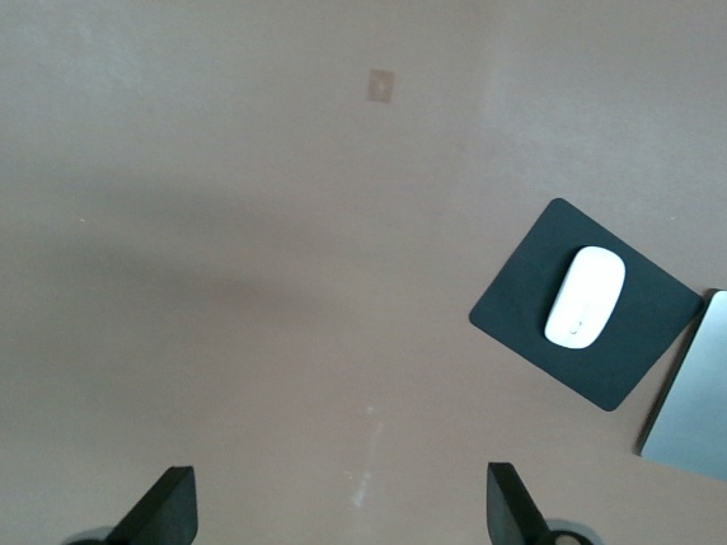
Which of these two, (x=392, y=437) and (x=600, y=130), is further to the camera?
(x=392, y=437)

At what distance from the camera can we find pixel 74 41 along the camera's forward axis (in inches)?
19.56

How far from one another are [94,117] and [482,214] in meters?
0.411

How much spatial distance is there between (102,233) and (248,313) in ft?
0.585

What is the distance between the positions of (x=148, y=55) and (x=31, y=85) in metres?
0.126

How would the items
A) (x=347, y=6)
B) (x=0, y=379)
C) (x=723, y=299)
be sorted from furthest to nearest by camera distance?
(x=0, y=379) > (x=723, y=299) > (x=347, y=6)

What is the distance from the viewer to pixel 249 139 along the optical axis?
50.9 centimetres

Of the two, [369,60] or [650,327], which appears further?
[650,327]

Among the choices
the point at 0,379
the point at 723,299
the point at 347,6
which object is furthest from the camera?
the point at 0,379

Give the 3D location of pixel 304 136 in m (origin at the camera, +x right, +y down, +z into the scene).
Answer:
(-0.060, -0.138, 0.506)

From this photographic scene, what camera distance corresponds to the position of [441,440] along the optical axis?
57.4 cm

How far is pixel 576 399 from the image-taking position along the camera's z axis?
0.556m

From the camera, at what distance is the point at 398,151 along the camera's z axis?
19.88 inches

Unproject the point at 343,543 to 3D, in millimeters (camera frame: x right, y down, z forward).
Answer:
(-25, 344, 613)

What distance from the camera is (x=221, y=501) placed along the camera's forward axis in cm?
60.7

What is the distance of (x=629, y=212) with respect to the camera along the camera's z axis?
0.508 meters

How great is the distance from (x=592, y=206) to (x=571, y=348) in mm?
158

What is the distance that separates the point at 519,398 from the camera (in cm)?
55.8

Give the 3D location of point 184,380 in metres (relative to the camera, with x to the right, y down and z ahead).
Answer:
(-0.207, 0.126, 0.572)

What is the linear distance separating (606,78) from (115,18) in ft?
1.590

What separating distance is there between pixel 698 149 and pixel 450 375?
34.7 cm

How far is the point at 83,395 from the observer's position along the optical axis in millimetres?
583

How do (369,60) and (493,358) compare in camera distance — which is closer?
(369,60)
